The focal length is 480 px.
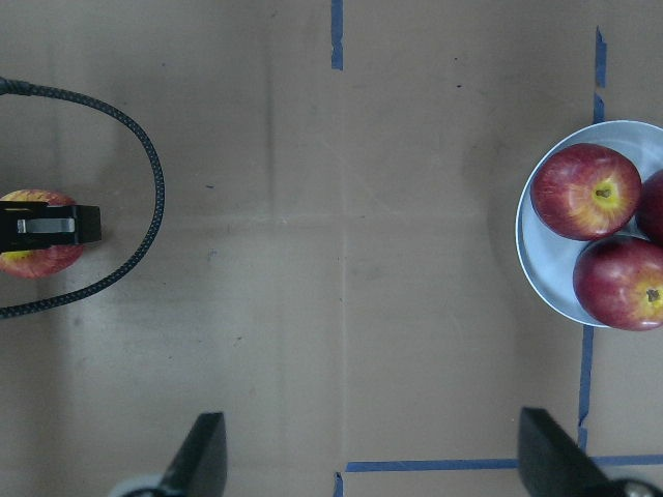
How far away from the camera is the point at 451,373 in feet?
1.491

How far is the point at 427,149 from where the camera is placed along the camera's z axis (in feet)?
1.408

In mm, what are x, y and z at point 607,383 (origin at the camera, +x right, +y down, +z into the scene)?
(263, 128, 459)

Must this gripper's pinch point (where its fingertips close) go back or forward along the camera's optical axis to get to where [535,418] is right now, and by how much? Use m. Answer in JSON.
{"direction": "back", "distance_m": 0.025}

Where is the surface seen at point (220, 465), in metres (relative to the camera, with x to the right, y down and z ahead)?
(-0.033, 0.063, 0.141)

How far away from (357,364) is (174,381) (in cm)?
17.2

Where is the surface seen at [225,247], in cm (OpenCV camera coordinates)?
(-9.7, -0.2, 43.5)

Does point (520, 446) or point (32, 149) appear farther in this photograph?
point (32, 149)

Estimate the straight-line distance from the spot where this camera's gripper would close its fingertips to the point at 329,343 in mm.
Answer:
289

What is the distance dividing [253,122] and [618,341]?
0.396m

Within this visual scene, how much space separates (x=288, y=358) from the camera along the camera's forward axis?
1.472ft

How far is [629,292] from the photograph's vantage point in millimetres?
382

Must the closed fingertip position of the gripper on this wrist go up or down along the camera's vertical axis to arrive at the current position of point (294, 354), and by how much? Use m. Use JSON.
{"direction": "down", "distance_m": 0.040}

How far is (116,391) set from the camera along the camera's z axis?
447mm

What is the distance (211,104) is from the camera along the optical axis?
42.0 cm

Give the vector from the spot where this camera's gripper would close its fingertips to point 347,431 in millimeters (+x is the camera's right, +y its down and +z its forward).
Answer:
(2, 115, 298)

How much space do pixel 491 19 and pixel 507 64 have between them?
0.041 m

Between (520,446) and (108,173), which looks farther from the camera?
(108,173)

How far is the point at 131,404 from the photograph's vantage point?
449 mm

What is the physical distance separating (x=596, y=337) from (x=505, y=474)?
16.0cm

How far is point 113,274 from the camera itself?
1.414 feet

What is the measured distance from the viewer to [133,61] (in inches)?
16.29

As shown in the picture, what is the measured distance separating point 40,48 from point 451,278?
412 millimetres

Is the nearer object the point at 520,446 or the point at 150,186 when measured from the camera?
the point at 520,446

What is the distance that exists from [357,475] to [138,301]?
26.5cm
